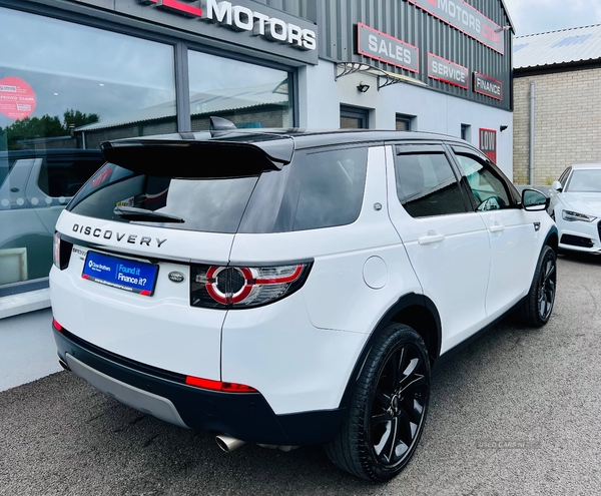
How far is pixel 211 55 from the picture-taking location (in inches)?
231

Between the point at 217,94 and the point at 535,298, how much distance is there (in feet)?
13.4

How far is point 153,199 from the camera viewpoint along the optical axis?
7.48 ft

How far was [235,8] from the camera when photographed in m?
5.56

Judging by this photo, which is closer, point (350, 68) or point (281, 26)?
point (281, 26)

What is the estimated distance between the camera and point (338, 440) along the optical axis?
2301 mm

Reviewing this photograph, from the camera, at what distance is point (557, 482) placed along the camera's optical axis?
8.25 feet

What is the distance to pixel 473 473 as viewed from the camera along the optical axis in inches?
102

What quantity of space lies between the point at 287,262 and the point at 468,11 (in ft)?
38.7

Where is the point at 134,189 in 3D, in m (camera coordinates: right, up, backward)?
(-0.78, 0.27, -2.40)

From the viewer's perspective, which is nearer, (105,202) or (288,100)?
(105,202)

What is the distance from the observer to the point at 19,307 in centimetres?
371

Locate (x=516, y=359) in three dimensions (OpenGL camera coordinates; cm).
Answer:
(174, -90, -412)

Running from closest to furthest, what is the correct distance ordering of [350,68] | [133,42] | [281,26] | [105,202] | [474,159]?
[105,202], [474,159], [133,42], [281,26], [350,68]

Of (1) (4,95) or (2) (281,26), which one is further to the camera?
(2) (281,26)

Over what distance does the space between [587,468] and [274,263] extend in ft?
6.58

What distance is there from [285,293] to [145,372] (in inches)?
27.8

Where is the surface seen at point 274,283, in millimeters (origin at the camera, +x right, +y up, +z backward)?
(-99, -136, -1977)

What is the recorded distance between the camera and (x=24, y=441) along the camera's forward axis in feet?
9.78

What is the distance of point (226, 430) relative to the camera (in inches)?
81.1

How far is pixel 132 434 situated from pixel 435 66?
30.7 feet

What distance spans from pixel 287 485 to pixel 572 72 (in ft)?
59.6

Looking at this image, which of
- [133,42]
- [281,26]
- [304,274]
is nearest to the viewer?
[304,274]
